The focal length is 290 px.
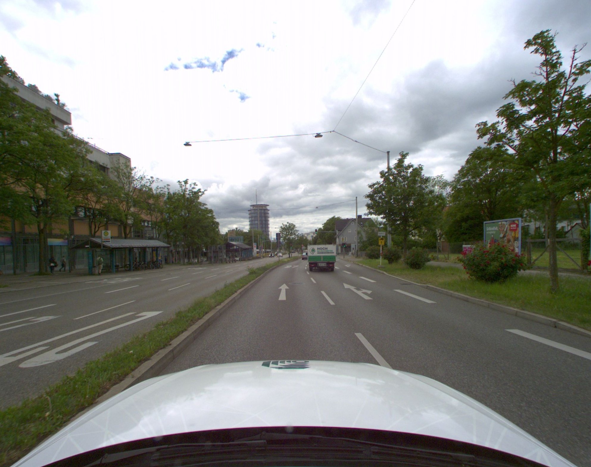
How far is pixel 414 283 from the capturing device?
43.9 ft

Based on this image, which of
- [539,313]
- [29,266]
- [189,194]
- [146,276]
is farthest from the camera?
[189,194]

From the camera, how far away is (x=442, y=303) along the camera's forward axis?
27.4 ft

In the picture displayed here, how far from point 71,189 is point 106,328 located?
27525mm

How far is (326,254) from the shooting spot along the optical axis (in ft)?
72.7

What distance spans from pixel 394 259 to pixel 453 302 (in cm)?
1864

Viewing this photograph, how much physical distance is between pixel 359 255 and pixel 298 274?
35012 millimetres

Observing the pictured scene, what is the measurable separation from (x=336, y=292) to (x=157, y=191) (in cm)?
3812

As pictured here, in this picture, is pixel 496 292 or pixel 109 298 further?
pixel 109 298

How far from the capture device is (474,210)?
4356cm

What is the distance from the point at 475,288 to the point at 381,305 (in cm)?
422

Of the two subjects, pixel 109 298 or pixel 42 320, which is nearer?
pixel 42 320

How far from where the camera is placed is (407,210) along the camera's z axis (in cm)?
2150

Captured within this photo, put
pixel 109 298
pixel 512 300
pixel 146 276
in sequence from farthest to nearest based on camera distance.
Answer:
pixel 146 276 → pixel 109 298 → pixel 512 300

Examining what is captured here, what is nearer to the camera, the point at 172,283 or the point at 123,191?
the point at 172,283

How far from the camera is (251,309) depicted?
7.60 meters

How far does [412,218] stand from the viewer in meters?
23.3

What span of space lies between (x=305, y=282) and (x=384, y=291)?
14.7ft

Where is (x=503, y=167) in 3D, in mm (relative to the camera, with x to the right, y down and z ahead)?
(7036, -2183, 10334)

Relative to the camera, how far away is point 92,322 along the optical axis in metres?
6.81

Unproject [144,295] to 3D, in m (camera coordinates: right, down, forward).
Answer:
(-6.41, 2.58, 11.79)

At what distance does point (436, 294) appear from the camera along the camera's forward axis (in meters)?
10.1

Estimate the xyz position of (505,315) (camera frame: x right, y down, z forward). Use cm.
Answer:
(479, 188, 678)
